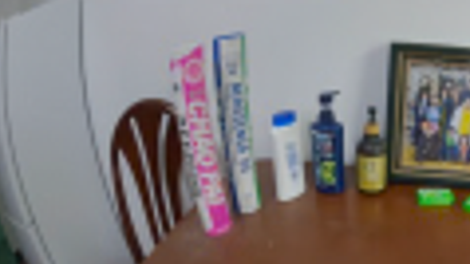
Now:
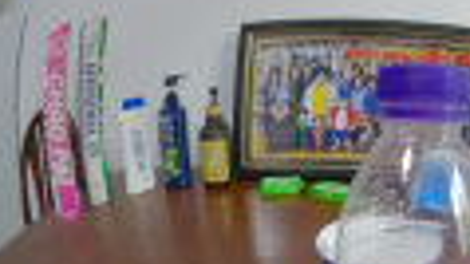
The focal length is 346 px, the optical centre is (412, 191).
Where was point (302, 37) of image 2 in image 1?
[449, 61]
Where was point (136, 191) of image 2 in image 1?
[287, 198]
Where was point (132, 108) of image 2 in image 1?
[284, 124]
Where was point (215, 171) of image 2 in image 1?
[372, 181]
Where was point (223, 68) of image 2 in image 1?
[365, 79]
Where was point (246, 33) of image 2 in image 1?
[397, 52]
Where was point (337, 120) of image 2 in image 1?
out of view
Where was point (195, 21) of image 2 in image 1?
[331, 27]
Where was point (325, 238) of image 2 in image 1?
out of view
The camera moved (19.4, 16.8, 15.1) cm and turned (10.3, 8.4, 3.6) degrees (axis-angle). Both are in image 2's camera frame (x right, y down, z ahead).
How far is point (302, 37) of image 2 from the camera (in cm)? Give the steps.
In image 1: (449, 61)
Lens distortion: too large to triangulate
Estimated depth ≈ 66.4 cm
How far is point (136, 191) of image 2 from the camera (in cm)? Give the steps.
In image 1: (287, 198)
Lens distortion: too large to triangulate
Estimated depth ≈ 55.0 cm
